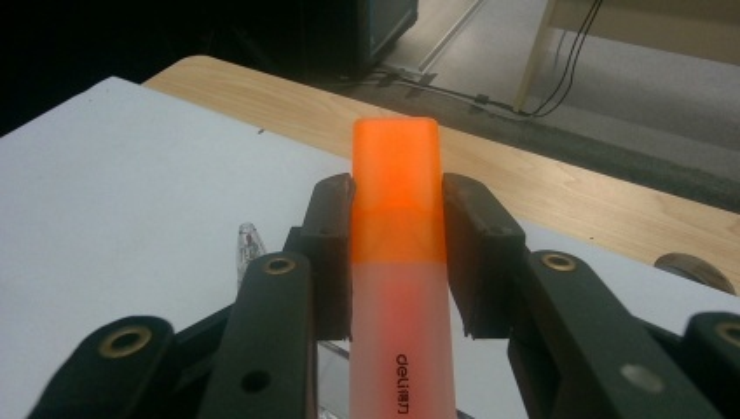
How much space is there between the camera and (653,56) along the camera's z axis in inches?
69.35

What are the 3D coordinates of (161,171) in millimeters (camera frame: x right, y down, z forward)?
(-168, -30, 306)

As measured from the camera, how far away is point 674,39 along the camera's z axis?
109.2 cm

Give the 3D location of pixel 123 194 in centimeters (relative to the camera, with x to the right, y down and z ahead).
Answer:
(-19.0, -1.1, 29.0)

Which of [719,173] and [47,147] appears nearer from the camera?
[47,147]

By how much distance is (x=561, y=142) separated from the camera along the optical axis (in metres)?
1.358

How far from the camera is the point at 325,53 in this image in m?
1.368

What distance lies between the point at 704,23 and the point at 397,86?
968 millimetres

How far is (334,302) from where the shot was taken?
0.074 m

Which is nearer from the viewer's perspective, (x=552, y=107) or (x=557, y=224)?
(x=557, y=224)

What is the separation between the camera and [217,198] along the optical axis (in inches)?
11.31

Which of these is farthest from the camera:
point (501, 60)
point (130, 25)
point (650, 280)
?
point (501, 60)

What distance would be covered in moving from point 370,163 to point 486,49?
1.938 m

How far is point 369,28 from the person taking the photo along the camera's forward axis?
4.567ft

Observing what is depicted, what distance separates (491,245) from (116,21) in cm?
128.4

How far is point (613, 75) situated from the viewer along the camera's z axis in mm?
1653

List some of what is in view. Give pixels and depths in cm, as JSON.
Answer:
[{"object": "orange highlighter", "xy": [397, 254], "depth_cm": 8.0}]

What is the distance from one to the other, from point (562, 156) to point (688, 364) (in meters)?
1.415
